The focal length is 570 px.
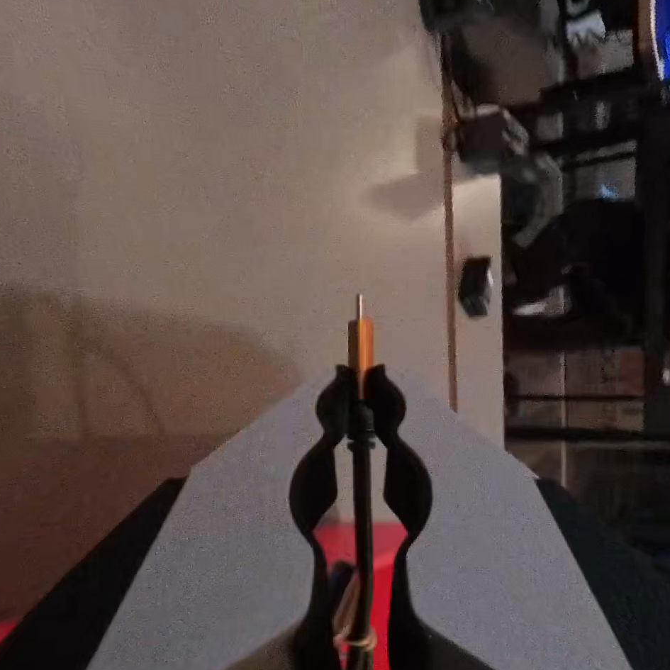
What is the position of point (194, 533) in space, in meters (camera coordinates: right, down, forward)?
(-0.021, 0.030, 0.083)

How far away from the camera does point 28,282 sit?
0.803ft

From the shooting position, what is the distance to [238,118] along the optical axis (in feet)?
1.17

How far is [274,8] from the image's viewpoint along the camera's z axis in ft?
1.29

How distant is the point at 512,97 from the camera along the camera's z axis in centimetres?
68.8

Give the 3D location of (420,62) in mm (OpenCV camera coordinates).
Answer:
(82, -243, 568)

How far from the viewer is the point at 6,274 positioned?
9.34 inches

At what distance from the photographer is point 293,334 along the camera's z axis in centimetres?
38.4

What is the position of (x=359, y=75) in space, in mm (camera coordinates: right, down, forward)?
(21, -193, 476)

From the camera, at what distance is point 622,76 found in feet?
6.50

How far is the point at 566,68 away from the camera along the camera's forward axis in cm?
395.3

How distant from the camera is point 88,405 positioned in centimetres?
25.9
